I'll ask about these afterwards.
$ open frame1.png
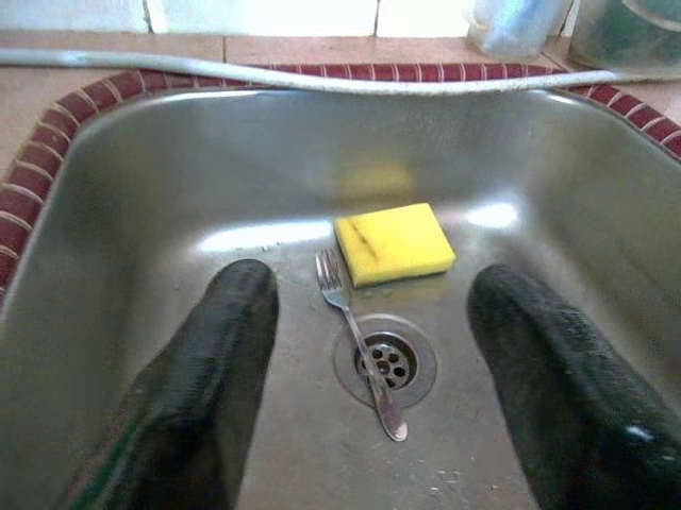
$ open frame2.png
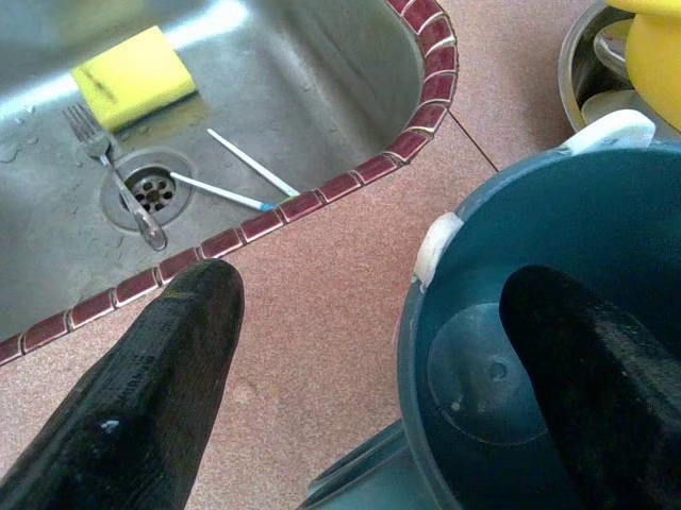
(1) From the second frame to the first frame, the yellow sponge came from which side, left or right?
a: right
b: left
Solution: b: left
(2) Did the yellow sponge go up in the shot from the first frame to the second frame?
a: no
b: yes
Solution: b: yes
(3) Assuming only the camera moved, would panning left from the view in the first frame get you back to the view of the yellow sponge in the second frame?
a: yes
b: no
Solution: b: no
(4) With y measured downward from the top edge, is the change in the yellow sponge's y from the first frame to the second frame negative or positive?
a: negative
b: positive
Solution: a: negative
